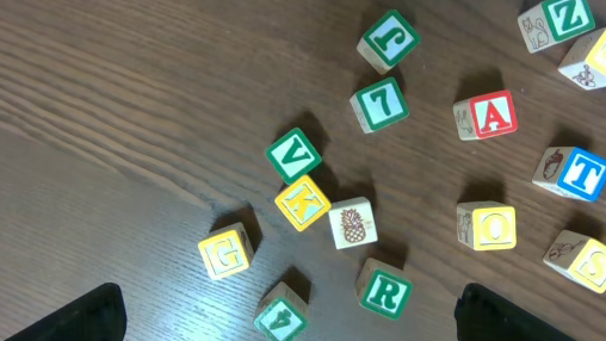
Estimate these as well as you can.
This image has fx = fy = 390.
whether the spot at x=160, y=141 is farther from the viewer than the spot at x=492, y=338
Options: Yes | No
Yes
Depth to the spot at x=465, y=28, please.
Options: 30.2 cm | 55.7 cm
30.2 cm
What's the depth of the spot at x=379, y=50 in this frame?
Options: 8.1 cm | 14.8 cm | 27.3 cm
27.3 cm
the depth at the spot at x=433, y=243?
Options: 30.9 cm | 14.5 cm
30.9 cm
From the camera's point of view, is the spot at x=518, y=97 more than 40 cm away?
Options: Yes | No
No
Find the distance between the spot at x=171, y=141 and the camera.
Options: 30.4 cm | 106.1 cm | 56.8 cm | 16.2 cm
30.4 cm
